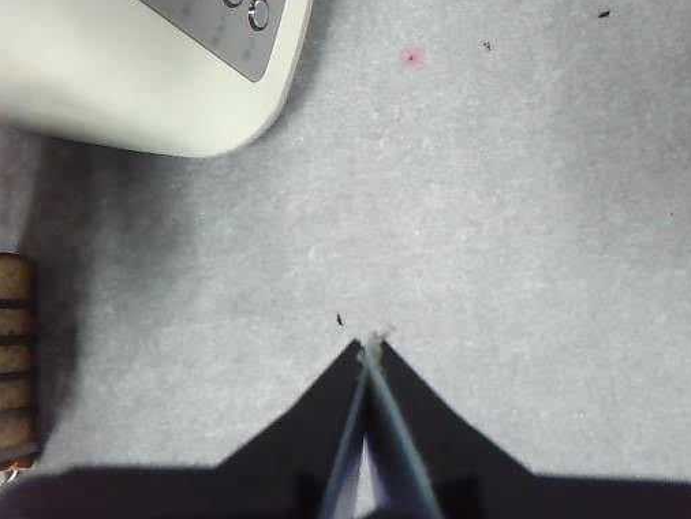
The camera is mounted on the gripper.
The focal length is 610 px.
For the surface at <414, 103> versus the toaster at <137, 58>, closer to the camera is the toaster at <137, 58>.
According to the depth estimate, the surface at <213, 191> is 12.8 inches from the camera.
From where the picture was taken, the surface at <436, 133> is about 11.2 inches away.
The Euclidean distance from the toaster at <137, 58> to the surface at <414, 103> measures 5.2 inches.
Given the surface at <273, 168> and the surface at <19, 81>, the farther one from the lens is the surface at <273, 168>.
